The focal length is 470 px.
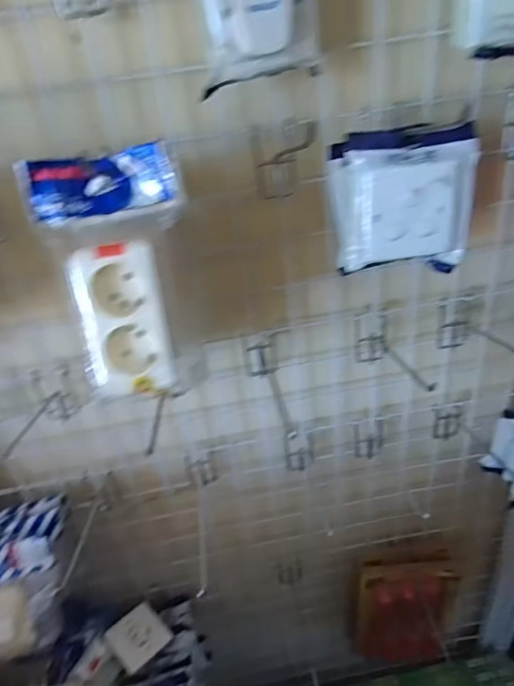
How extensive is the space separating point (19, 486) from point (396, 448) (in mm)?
571

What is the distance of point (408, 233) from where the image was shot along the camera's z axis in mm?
445

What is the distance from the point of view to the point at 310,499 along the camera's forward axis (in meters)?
0.771

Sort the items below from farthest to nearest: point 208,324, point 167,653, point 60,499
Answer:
1. point 167,653
2. point 60,499
3. point 208,324

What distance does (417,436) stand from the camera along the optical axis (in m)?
0.738

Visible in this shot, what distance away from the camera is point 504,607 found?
1.033 meters

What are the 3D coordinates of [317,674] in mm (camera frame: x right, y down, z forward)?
(138, 751, 1056)

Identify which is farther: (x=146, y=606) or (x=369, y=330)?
(x=146, y=606)

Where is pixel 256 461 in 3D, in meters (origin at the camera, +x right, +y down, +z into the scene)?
(-0.001, 0.181, 0.712)

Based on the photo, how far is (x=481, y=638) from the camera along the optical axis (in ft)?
3.708

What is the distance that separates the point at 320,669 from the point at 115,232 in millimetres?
1125

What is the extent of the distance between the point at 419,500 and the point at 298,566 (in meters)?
0.256

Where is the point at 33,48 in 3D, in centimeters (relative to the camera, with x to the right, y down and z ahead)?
(-20.9, -27.5, 43.3)

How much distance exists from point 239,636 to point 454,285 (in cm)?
92.6

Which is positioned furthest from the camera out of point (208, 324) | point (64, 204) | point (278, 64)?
point (208, 324)

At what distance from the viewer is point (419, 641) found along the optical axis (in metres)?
0.909

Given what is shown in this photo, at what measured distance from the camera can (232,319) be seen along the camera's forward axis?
57.3 cm

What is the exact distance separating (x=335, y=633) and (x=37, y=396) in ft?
2.855

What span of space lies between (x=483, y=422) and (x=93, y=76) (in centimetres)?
70.2

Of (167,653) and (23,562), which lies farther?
(167,653)

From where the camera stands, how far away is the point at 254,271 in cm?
54.7

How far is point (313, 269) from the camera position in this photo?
0.567 metres

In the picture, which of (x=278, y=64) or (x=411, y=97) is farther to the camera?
(x=411, y=97)
